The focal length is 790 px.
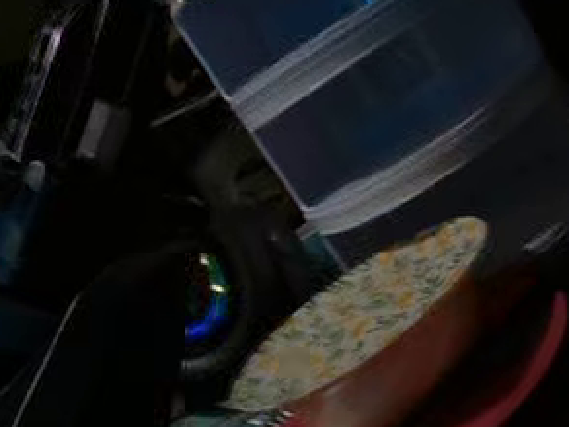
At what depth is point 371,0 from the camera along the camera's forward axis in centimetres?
49.7

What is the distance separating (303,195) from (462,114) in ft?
0.42

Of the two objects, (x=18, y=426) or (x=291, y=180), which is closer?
(x=18, y=426)

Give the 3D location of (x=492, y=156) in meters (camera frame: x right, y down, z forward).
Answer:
(0.139, -0.038, 0.510)

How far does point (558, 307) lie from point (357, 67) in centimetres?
20.5

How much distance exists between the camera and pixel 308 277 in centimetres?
63.5

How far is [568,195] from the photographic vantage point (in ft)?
1.68

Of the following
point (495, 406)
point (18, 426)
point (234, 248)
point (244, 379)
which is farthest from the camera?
point (234, 248)

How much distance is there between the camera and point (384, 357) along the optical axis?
15.16 inches

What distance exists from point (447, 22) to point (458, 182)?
107 mm

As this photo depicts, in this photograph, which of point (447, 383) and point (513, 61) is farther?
point (513, 61)

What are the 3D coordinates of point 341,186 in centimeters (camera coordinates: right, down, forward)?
(4.0, -2.0, 54.0)

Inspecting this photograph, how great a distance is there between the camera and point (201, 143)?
0.80 meters

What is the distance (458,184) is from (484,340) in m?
0.13

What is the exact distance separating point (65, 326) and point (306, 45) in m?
0.44

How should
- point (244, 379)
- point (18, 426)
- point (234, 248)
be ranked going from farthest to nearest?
point (234, 248), point (244, 379), point (18, 426)

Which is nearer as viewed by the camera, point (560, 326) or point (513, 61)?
point (560, 326)

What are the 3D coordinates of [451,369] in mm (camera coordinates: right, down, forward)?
(85, 79, 399)

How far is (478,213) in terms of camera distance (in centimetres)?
51.1

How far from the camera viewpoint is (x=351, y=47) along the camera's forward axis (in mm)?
503

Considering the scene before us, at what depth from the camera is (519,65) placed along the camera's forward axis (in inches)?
20.31

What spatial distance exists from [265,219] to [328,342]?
192 millimetres

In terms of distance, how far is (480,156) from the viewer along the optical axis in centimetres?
50.9
